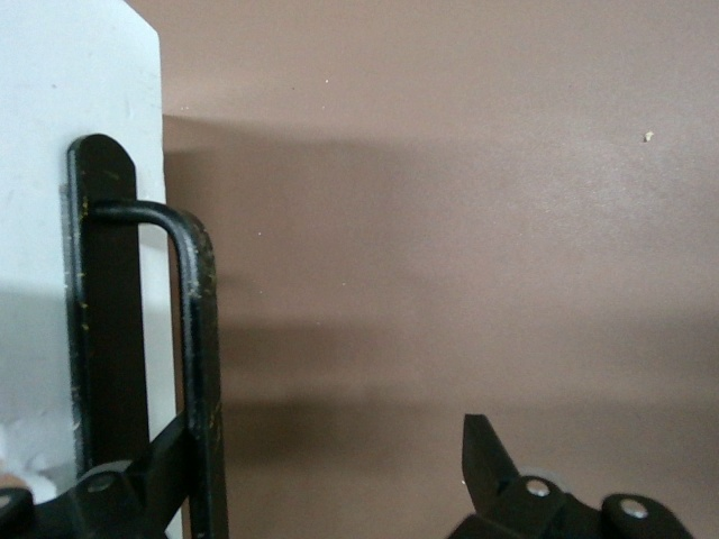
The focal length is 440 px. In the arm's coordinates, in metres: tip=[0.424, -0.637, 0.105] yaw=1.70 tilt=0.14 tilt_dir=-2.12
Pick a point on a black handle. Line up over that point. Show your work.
Black handle: pixel (200, 372)
Where the gripper would land: (367, 370)
Error right in the picture: about -0.033 m
Error up in the picture: about 0.034 m
Picture right, in the arm's axes = (cos(yaw), sin(yaw)) = (cos(1.70), sin(1.70)) = (-0.129, 0.992)
Picture up, in the arm's axes = (-sin(yaw), cos(yaw)) = (-0.992, -0.129)
Move = error right * picture right + error up * picture up = -0.033 * (-0.129, 0.992) + 0.034 * (-0.992, -0.129) = (-0.029, -0.037) m
New position = tip + move = (0.424, -0.637) + (-0.029, -0.037) = (0.395, -0.674) m
Length of the move = sqrt((-0.029)^2 + (-0.037)^2) = 0.047 m
Already lined up (within 0.02 m)? 0.047 >= 0.02, so no
